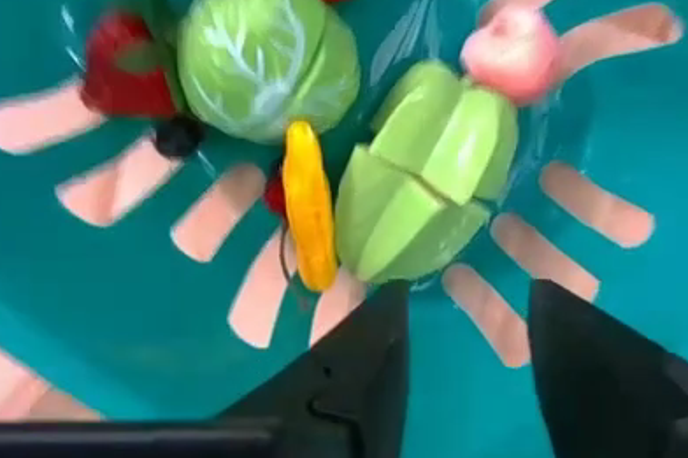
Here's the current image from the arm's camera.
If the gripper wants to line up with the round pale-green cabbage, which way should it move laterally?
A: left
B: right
A
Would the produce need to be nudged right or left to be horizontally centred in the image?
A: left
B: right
A
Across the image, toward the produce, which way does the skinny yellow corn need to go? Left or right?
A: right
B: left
A
